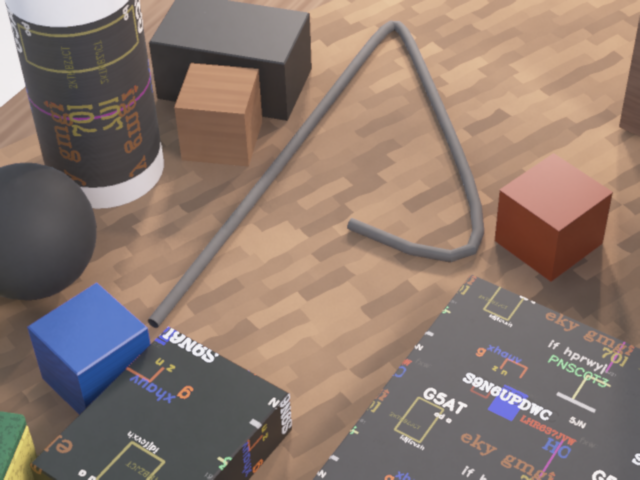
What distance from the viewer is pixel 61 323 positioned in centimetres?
57.5

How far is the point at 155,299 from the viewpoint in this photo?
0.64m

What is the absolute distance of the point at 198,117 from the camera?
681mm

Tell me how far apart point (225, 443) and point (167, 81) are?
0.26 meters

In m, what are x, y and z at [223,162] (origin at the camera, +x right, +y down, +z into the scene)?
(-0.053, -0.042, 0.701)

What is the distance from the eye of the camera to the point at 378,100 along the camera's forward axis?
737 mm

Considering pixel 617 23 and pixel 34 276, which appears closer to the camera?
pixel 34 276

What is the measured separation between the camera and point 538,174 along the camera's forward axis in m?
0.64

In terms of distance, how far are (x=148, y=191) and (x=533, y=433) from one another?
255 mm

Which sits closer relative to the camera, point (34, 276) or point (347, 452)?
point (347, 452)

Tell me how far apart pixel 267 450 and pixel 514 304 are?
134 millimetres

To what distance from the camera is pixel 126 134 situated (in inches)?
25.69

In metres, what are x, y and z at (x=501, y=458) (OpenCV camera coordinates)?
(0.076, 0.092, 0.540)

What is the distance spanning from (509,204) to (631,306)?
0.08m

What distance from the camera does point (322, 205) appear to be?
678 millimetres

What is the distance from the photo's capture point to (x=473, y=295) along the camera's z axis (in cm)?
60.4

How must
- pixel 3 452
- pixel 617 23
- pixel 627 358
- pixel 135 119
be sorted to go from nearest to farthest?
pixel 3 452, pixel 627 358, pixel 135 119, pixel 617 23
